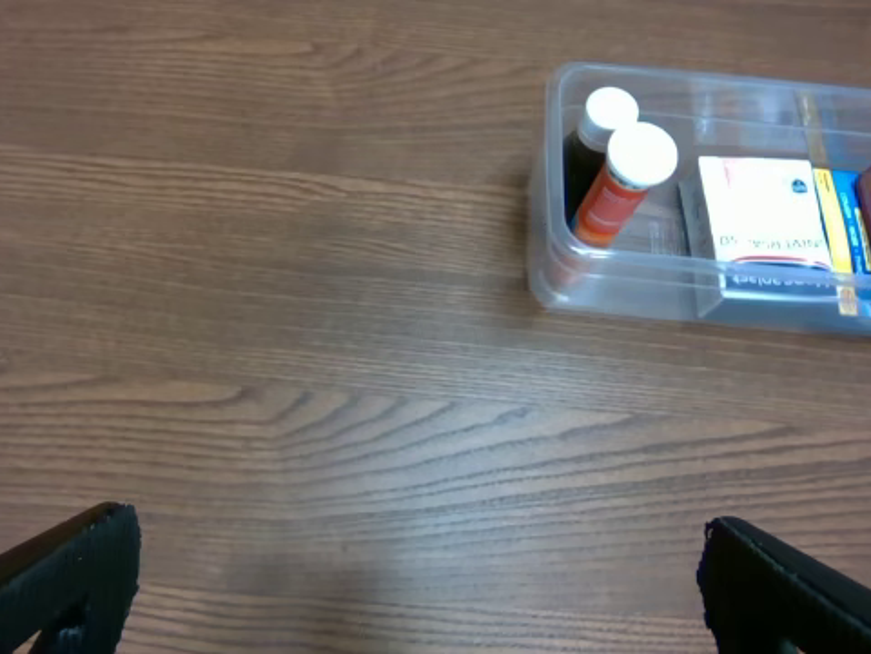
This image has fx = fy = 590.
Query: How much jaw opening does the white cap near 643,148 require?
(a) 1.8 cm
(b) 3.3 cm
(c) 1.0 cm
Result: b
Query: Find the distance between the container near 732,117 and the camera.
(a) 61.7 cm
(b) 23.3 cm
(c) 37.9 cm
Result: c
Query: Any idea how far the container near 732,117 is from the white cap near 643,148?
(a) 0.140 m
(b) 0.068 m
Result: a
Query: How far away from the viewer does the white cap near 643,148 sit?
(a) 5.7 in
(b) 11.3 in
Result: b
